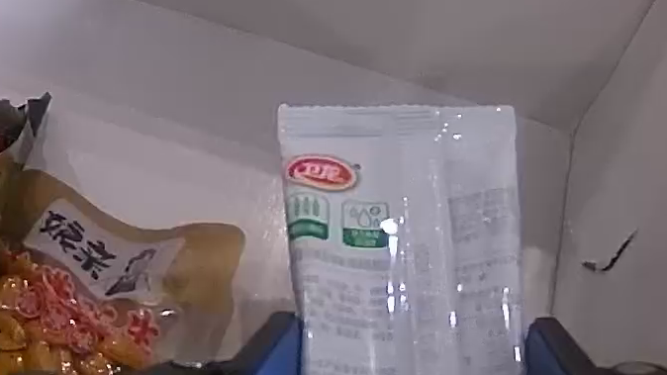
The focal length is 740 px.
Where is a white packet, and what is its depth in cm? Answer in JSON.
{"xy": [405, 282], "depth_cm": 14.3}
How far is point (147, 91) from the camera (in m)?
0.256
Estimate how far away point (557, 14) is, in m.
0.240
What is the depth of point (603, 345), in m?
0.189
